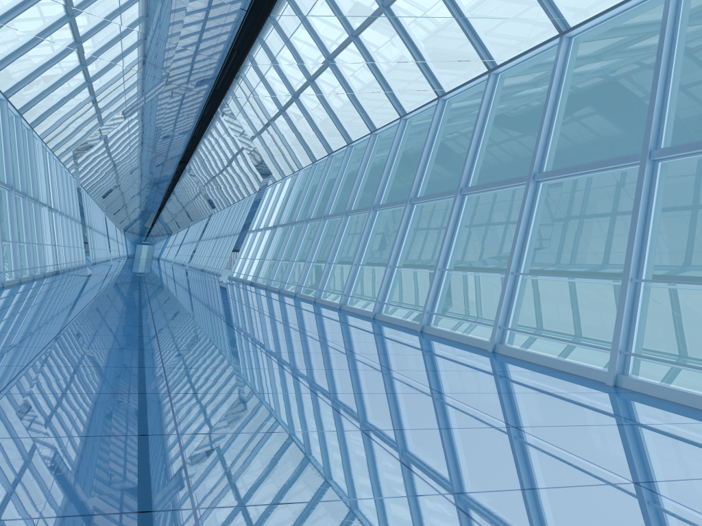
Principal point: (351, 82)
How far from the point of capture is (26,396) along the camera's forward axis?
3542 millimetres

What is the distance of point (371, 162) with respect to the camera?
35.2m

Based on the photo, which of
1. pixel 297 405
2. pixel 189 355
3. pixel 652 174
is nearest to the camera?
pixel 297 405

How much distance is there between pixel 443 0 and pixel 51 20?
576 cm

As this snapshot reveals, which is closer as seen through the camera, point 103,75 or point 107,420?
point 107,420

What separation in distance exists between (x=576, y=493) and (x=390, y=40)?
6.09m

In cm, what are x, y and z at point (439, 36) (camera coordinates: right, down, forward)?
(126, -65, 822)

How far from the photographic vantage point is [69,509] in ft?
6.70

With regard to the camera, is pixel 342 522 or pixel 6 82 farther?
pixel 6 82

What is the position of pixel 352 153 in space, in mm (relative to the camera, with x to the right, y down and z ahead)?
(107, 4468, 36257)

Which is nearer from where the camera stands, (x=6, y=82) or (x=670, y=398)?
(x=670, y=398)

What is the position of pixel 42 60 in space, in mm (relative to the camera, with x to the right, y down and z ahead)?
(-5707, -401, 10726)

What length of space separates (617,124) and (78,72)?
153 ft

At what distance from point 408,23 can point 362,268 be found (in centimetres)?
2466

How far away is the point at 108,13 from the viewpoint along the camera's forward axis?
7.70m

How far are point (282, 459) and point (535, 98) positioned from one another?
151ft

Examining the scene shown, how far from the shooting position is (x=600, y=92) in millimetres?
48990

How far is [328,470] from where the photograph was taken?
2614 millimetres

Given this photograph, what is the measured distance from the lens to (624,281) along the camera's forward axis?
567 cm

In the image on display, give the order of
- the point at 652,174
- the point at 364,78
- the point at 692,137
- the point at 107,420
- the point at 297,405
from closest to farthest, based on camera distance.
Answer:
the point at 107,420 → the point at 297,405 → the point at 652,174 → the point at 364,78 → the point at 692,137

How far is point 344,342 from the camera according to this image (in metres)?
7.03

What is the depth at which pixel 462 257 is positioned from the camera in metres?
35.6

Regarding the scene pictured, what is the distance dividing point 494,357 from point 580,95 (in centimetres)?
4503
